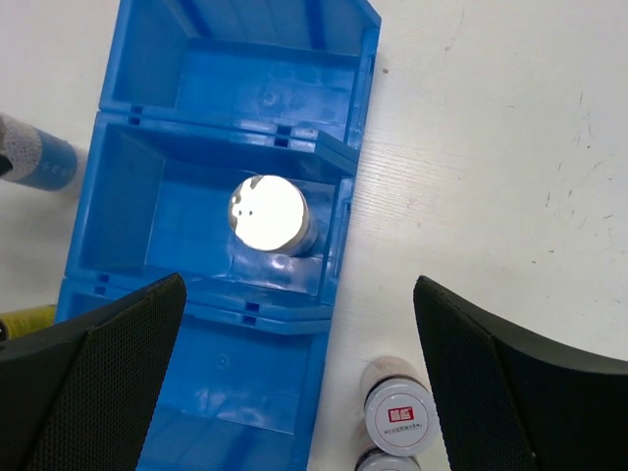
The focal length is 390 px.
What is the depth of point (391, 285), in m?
0.420
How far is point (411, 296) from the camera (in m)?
0.417
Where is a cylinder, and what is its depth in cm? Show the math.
Position in the image: (271, 218)
Opposite edges: (268, 251), (279, 176)
Apparent span = √((279 - 268)² + (251 - 176)²) = 76 px
Real span ≈ 5.5 cm
Distance from the camera = focal length · real span / apparent span = 390 · 5.5 / 76 = 28.2 cm
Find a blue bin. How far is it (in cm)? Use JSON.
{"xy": [226, 92], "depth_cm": 44.7}
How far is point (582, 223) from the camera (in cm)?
40.7
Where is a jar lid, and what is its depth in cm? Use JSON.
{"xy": [402, 417], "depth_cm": 32.0}
